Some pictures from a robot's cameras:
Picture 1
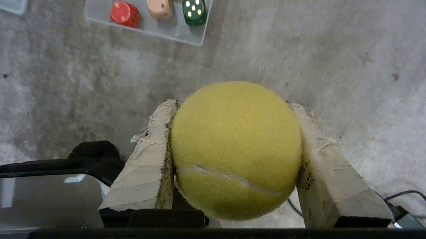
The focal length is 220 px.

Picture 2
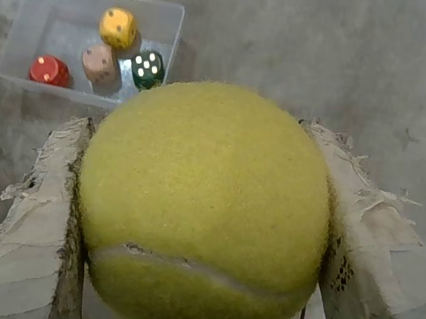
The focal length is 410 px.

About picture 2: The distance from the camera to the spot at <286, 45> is 71 cm.
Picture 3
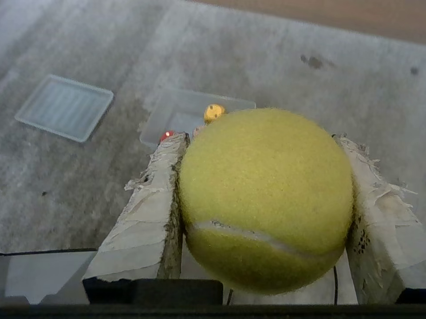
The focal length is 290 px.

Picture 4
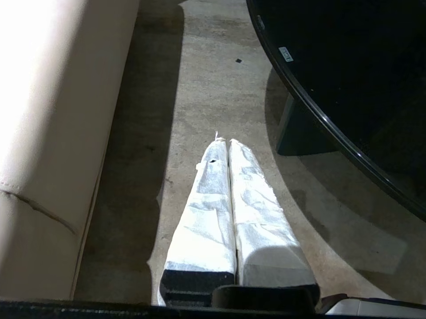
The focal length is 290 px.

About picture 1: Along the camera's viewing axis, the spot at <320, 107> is 53 cm out.
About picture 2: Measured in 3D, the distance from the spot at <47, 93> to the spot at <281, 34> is 41 cm.
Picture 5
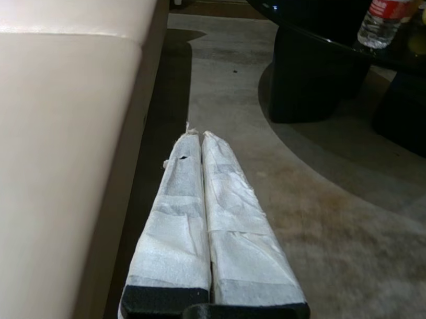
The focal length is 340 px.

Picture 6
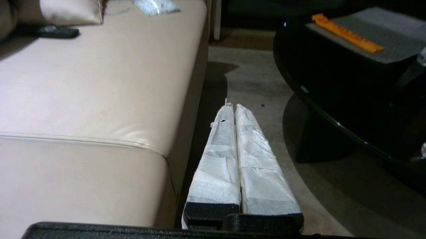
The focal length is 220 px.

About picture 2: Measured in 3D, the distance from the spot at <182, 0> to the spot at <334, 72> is 29 cm.
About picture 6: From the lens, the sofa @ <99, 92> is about 49 cm away.
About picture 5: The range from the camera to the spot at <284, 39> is 106 cm.
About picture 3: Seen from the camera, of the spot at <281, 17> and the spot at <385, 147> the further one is the spot at <281, 17>.
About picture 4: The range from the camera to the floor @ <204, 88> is 89 cm.
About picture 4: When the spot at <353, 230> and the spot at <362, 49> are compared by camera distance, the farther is the spot at <353, 230>.
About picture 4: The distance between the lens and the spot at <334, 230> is 73 cm.
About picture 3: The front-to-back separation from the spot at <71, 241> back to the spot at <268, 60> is 12 cm.
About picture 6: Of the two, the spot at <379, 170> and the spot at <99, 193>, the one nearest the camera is the spot at <99, 193>.
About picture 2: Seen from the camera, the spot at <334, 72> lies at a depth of 70 cm.
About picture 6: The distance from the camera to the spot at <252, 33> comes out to 166 cm.
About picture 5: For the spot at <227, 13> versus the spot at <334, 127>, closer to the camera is the spot at <334, 127>.
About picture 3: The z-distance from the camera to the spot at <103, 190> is 79 cm.
